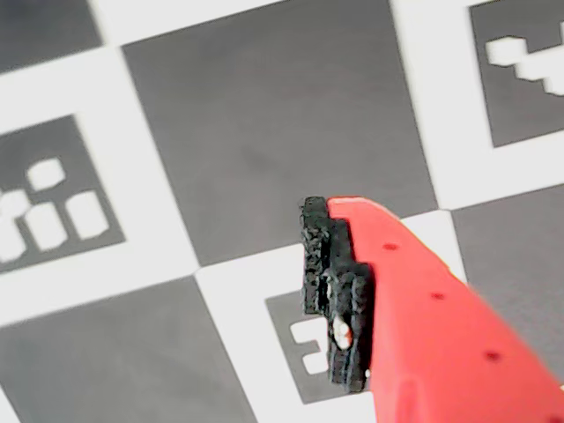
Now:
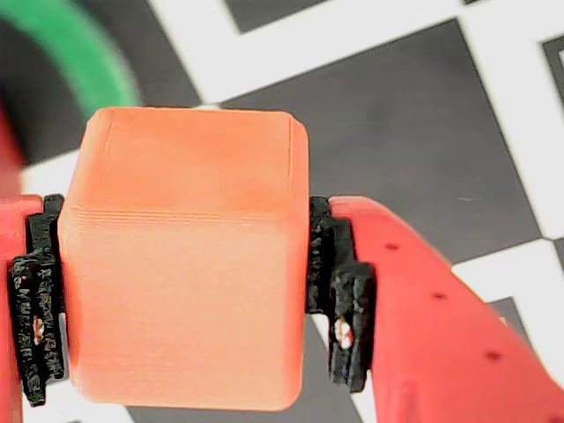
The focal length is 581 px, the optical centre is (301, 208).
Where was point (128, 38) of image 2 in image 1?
out of view
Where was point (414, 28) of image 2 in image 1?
out of view
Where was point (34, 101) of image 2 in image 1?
out of view
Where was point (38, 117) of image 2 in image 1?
out of view
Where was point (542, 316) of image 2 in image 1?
out of view
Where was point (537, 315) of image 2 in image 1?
out of view
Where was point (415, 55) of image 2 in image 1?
out of view
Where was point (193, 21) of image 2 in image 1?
out of view
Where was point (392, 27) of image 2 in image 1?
out of view
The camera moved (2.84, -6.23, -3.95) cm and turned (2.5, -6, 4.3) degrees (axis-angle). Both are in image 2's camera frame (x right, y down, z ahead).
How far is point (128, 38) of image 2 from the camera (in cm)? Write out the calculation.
Match in image 1: out of view, so can't triangulate
Depth ≈ 15.1 cm
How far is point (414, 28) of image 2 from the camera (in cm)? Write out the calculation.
Match in image 1: out of view, so can't triangulate
Depth ≈ 14.8 cm
